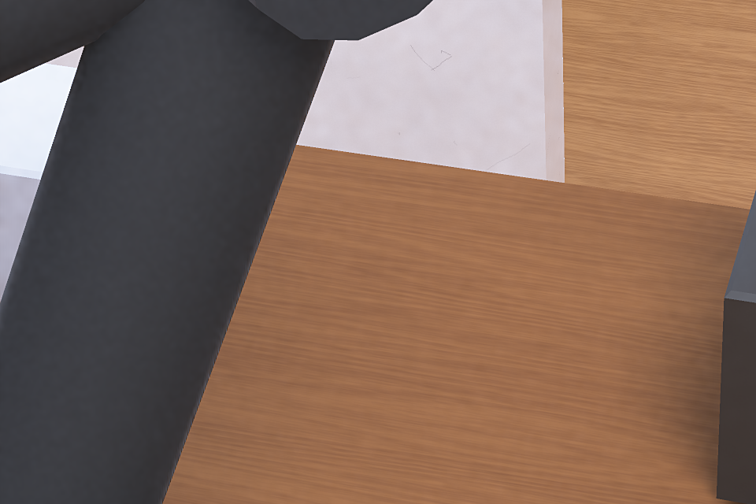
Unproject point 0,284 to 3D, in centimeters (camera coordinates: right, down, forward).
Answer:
(-14.4, 1.2, 101.0)

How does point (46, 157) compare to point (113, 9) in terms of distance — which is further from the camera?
point (46, 157)

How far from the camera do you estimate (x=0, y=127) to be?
0.99 meters

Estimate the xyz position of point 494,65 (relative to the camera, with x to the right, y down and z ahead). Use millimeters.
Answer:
(74, -119, 1690)

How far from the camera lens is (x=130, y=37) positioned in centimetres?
64.2

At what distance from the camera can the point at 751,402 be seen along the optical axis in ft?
2.96

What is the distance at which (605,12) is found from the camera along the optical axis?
2.32m

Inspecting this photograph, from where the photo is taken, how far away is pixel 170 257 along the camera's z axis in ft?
2.17

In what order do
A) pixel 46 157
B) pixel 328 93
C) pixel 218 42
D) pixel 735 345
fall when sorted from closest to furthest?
pixel 218 42 < pixel 735 345 < pixel 46 157 < pixel 328 93

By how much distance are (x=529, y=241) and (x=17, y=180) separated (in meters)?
0.21

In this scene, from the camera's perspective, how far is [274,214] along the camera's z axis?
3.516ft

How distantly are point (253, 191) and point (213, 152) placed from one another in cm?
2.0

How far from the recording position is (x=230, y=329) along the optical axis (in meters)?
1.02

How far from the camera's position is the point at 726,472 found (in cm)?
92.9

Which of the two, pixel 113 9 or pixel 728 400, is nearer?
pixel 113 9

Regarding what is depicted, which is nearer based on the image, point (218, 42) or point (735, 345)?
point (218, 42)

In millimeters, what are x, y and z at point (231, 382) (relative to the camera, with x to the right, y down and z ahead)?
(-56, 49, 1001)

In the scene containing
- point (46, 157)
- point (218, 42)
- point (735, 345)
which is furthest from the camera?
point (46, 157)

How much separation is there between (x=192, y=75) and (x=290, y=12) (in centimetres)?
3.5

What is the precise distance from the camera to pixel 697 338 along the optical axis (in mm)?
1004

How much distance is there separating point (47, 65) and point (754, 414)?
30.4 cm

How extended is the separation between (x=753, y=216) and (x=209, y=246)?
29.3cm

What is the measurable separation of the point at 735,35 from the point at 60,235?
65.77 inches
